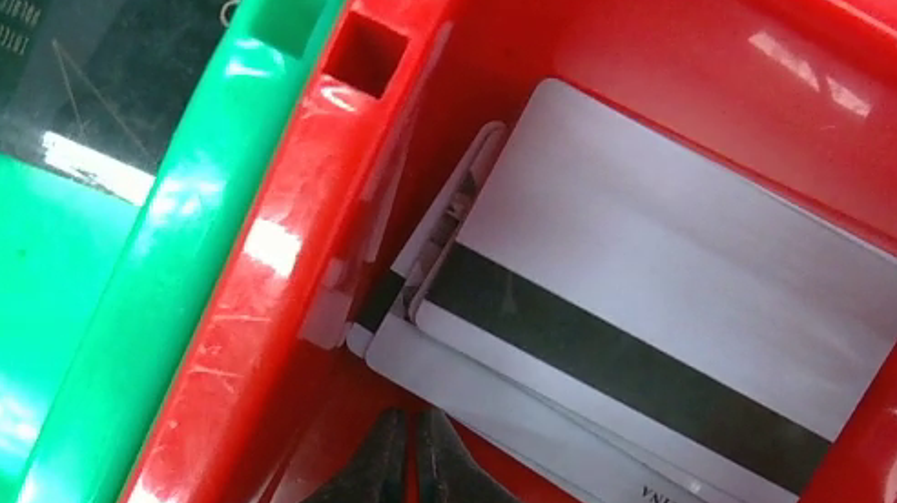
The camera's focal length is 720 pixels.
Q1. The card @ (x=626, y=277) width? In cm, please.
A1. About 5.4 cm.

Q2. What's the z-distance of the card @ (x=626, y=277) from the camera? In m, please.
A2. About 0.134 m.

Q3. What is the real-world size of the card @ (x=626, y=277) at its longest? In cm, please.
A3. About 8.3 cm.

